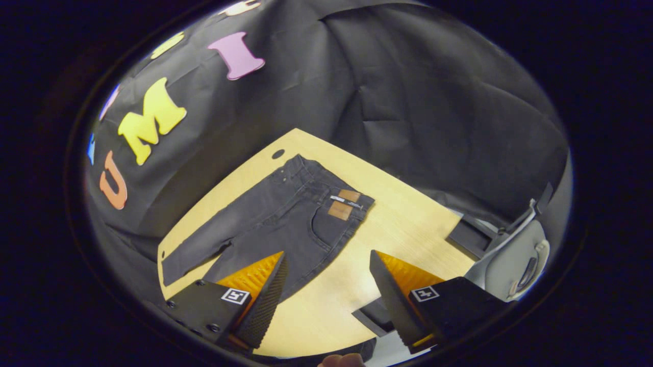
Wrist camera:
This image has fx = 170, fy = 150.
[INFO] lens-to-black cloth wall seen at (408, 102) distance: 23.0 inches.
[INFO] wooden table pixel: (398, 229)
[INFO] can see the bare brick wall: NO.
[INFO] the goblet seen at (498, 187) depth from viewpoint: Not in this picture.
